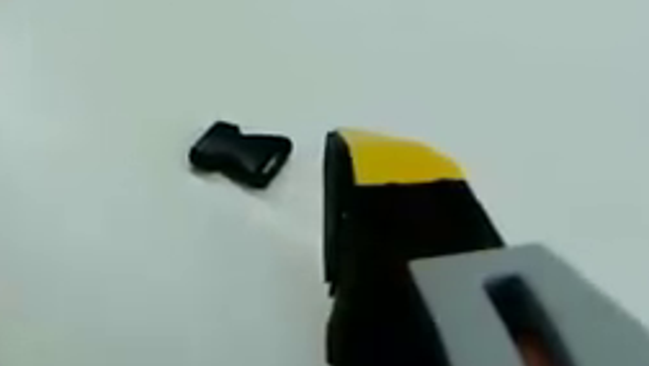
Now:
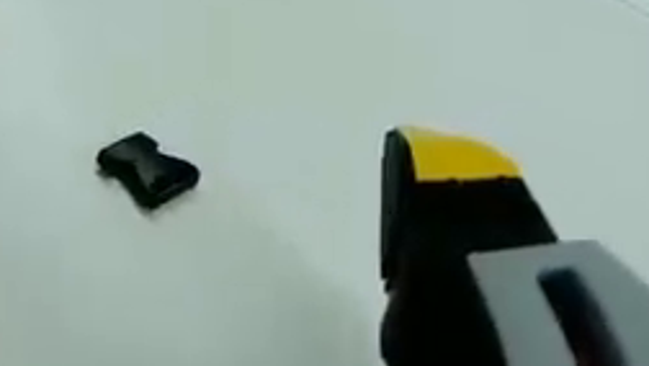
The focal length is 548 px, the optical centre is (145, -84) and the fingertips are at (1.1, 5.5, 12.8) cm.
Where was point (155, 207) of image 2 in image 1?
[264, 186]
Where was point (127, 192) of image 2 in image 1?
[231, 179]
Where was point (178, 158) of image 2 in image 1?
[265, 135]
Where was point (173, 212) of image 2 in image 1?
[279, 186]
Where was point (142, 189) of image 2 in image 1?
[248, 173]
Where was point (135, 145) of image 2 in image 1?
[218, 135]
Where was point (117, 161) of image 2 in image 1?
[209, 154]
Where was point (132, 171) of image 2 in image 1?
[231, 159]
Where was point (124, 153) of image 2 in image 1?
[213, 145]
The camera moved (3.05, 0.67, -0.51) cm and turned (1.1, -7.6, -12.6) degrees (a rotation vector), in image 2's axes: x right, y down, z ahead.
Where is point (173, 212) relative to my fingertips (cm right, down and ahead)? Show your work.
In image 1: (279, 186)
Lens distortion: large, but it has little effect on this depth
With the camera's turn undone = (279, 186) rotated by (-1.1, 7.6, 12.6) degrees = (293, 241)
Shift in x = 293 − 173 = 120 px
Pixels from centre = 293 − 145 = 148 px
Depth = (focal length × move right − pixels from centre × move ahead) ÷ shift = (548 × 3.05 − 148 × (-0.51)) ÷ 120 = (1671.4 − (-75.48)) ÷ 120 = 1746.88 ÷ 120 = 14.6 cm
Right of the camera ≈ 0.8 cm
Down from the camera ≈ 8.8 cm
Offset = (right, down, depth) − fingertips = (0.8, 8.8, 14.6) − (1.1, 5.5, 12.8) = (-0.3, 3.3, 1.8) cm
Between the fingers? no
